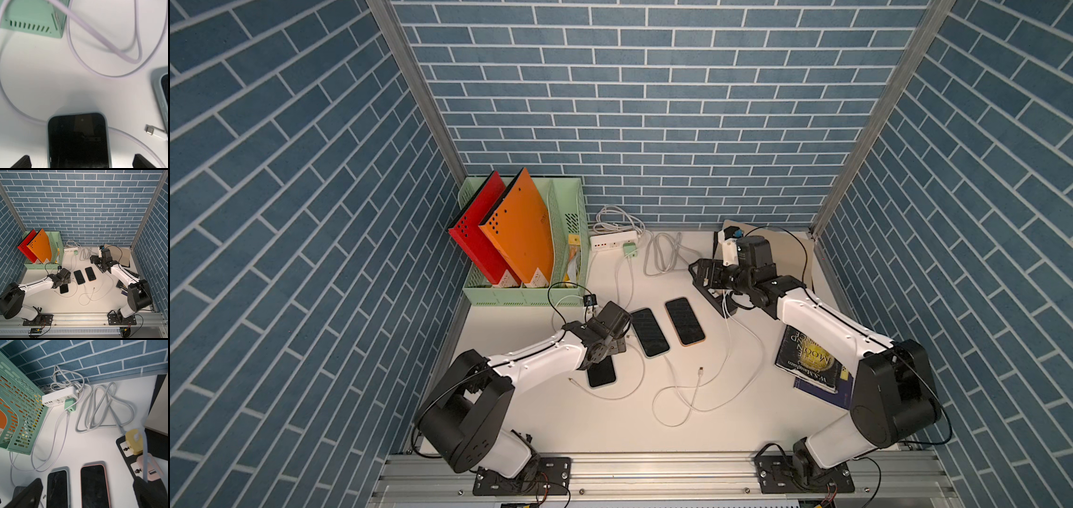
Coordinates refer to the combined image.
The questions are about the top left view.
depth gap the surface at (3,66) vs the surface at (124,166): 2.5cm
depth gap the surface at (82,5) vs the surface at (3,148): 4.4cm
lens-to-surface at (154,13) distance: 17.0cm
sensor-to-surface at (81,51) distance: 15.6cm
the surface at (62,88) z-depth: 14.4cm
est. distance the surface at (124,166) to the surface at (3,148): 15.3cm
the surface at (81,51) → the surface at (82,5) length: 6.7cm
